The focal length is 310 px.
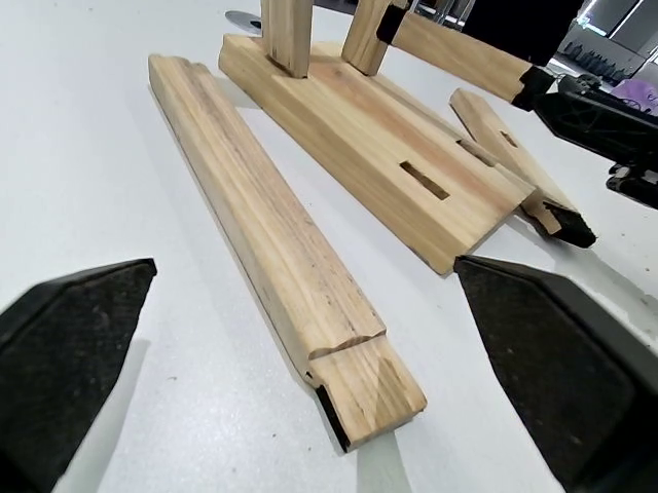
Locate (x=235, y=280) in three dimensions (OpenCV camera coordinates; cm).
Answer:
(-4.2, 0.8, 13.8)

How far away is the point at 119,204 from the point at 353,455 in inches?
5.66

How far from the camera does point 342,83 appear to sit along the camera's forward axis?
263 mm

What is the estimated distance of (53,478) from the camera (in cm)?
6.2

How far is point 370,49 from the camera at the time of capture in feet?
0.923

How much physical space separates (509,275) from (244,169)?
0.131 metres

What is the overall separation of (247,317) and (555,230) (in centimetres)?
24.0

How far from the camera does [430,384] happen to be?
0.436 feet

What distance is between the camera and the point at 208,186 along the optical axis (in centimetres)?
15.9

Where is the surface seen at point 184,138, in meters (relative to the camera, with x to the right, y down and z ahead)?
(-0.082, -0.070, 0.176)

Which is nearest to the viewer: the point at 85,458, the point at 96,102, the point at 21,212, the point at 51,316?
the point at 51,316

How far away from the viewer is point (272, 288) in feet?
0.391

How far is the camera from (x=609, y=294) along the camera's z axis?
226mm

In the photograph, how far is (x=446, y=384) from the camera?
5.31 inches

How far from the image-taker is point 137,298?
8.7 centimetres

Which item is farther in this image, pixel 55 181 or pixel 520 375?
pixel 55 181

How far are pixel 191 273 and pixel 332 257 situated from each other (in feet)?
0.199

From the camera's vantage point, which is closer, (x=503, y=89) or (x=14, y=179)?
(x=14, y=179)

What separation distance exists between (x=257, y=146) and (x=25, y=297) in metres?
0.136

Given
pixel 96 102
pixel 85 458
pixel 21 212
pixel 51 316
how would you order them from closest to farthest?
pixel 51 316
pixel 85 458
pixel 21 212
pixel 96 102

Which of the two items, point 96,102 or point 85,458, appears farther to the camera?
point 96,102

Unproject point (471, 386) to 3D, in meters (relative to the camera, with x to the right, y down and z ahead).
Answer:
(0.063, 0.055, 0.138)

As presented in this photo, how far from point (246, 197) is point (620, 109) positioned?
237 millimetres
